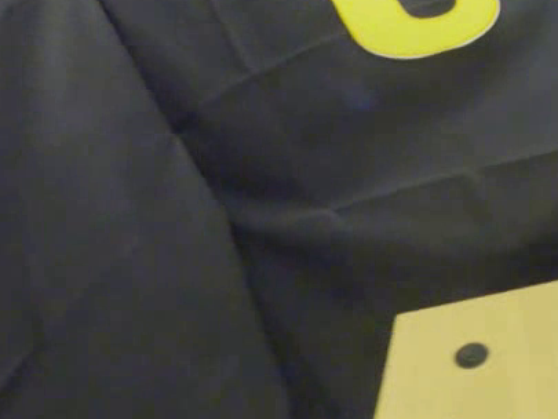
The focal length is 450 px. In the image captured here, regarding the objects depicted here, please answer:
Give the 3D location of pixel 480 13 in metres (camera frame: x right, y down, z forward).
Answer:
(0.383, -0.504, 0.791)

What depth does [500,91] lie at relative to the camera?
2.735ft

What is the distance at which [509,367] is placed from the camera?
1.851ft

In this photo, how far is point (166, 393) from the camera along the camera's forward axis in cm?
86.3

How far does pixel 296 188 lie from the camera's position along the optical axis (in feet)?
3.710

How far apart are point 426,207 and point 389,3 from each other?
55.0 centimetres

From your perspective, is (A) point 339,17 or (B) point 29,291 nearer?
(B) point 29,291

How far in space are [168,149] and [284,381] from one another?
82.9 cm

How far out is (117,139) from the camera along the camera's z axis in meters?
1.076

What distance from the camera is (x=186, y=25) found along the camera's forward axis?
108.9 centimetres

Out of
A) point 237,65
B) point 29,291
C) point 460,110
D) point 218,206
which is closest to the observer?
point 29,291

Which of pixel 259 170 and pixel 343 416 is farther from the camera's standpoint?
pixel 343 416

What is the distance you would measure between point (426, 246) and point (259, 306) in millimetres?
555

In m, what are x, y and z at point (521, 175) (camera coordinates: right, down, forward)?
(0.515, -0.106, 0.859)

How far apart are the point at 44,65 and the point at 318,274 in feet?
3.243

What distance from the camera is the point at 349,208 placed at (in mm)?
1080

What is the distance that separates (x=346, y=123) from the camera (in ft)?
3.309

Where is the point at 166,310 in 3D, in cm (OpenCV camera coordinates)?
(-26.9, 25.2, 98.0)

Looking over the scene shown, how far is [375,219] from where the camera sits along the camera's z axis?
1.055 meters

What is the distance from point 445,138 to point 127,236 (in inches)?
29.62

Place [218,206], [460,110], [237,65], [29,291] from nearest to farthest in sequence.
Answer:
[29,291], [460,110], [237,65], [218,206]

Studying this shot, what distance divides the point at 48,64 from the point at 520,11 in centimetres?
107.1

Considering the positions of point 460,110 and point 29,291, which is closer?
point 29,291
